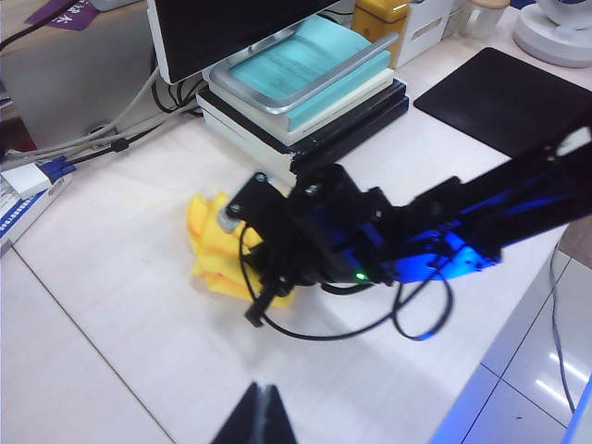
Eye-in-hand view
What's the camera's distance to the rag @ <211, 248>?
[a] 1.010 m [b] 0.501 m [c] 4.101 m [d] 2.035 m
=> b
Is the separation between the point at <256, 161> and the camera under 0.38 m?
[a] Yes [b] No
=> b
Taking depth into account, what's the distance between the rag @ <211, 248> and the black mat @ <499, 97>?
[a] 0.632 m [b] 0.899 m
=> a
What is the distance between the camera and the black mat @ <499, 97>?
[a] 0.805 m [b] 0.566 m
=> a
